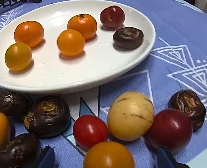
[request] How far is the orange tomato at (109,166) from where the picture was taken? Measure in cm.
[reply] About 9.0 cm from the camera.
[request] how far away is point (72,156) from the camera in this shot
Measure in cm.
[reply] Roughly 12.6 cm from the viewpoint.
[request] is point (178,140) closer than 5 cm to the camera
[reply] No
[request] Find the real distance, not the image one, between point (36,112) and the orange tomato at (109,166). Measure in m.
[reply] roughly 0.081 m
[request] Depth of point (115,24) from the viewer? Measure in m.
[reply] Approximately 0.244 m.
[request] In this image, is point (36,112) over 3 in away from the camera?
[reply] Yes
